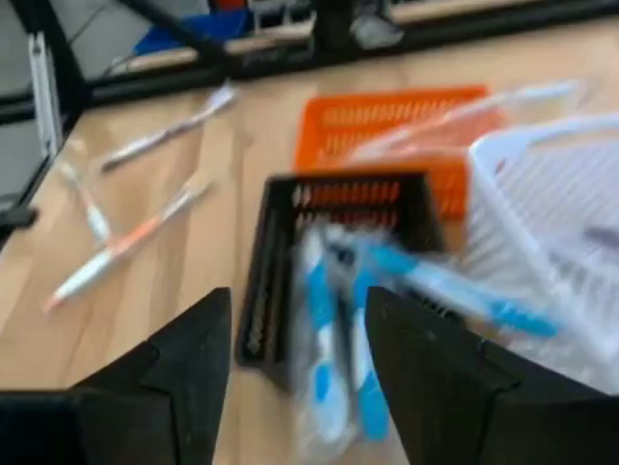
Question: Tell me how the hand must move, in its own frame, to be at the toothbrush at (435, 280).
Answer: 7.9 cm to the right, 4.2 cm down, 9.3 cm forward

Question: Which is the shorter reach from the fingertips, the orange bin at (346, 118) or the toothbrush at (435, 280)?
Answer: the toothbrush

